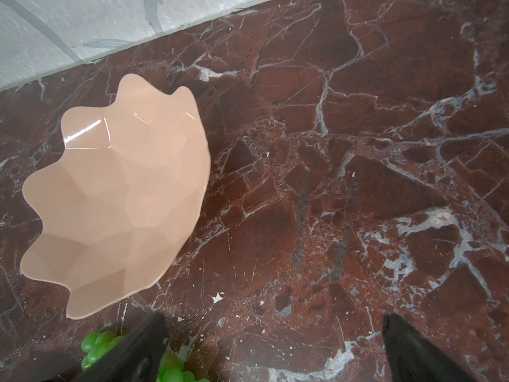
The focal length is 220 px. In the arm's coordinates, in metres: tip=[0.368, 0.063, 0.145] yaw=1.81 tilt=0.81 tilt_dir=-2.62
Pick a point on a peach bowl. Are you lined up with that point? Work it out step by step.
Peach bowl: at (116, 199)
Where the gripper would land if lowered vertically: (311, 293)
Error right in the image ≈ -0.262 m
Error up in the image ≈ 0.106 m
Image right, in the arm's axes = (cos(yaw), sin(yaw)) = (cos(1.81), sin(1.81)) = (-0.237, 0.972)
Image up, in the arm's axes = (-sin(yaw), cos(yaw)) = (-0.972, -0.237)
Move = error right × image right + error up × image up = -0.262 × (-0.237, 0.972) + 0.106 × (-0.972, -0.237) = (-0.041, -0.280) m
Target = tip + move = (0.368, 0.063) + (-0.041, -0.280) = (0.327, -0.217) m
Distance to move = √((-0.041)² + (-0.280)²) = 0.283 m
Lined up (within 0.02 m)? 0.283 ≥ 0.02, so no
